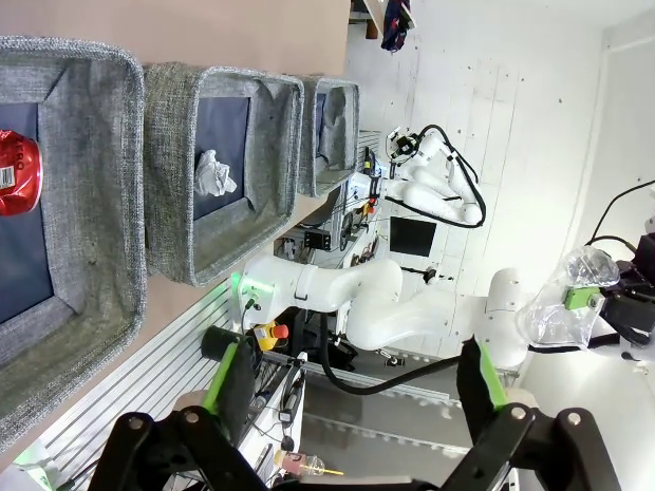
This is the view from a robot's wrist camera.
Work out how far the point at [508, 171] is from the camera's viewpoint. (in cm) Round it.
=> Looks like 316 cm.
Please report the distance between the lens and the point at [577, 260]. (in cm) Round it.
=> Depth: 32 cm.
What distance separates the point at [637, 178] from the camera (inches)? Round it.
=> I'd say 82 in.
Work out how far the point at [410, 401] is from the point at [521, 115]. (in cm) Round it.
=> About 298 cm, straight-line.
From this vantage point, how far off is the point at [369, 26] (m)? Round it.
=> About 2.82 m.
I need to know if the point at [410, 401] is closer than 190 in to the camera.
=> Yep.
